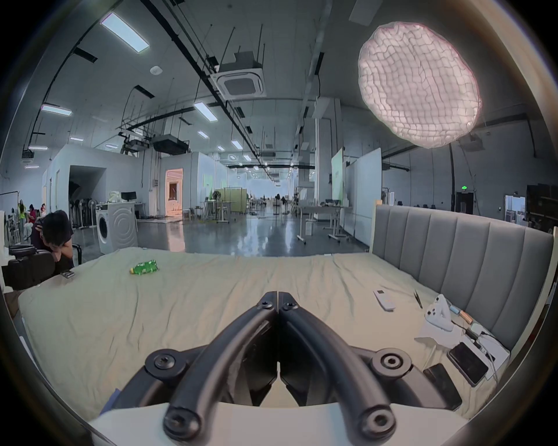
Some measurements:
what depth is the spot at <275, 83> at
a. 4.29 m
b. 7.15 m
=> a. 4.29 m
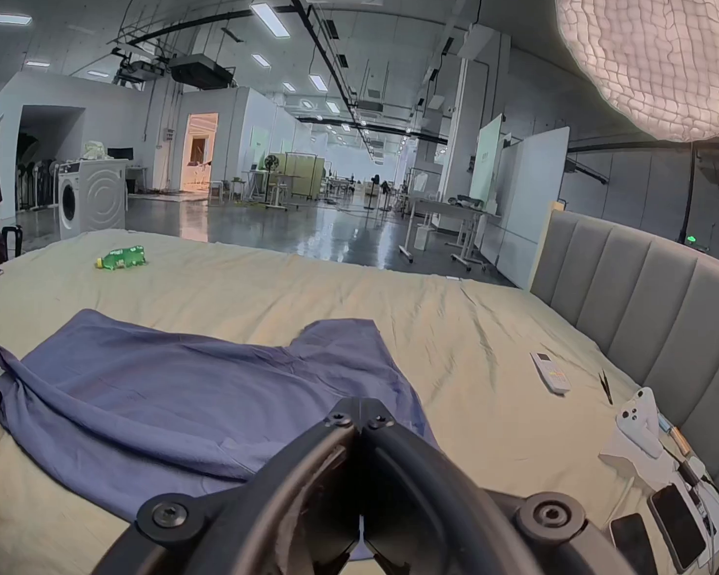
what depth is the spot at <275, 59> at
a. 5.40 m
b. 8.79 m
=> a. 5.40 m
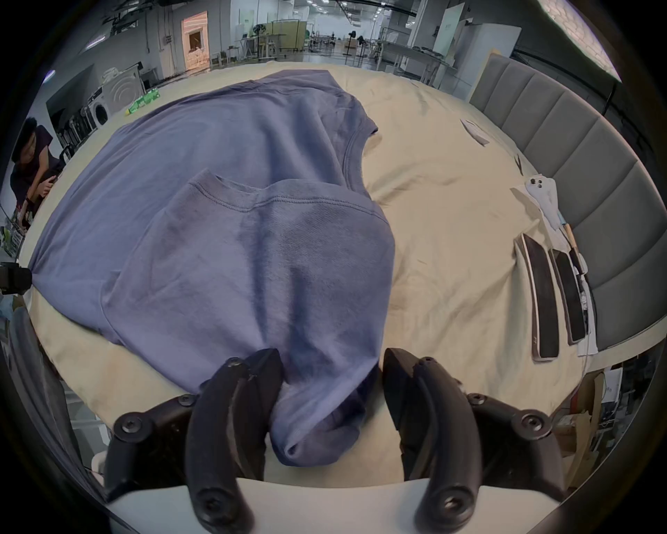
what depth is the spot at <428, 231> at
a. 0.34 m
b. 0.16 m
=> b. 0.16 m
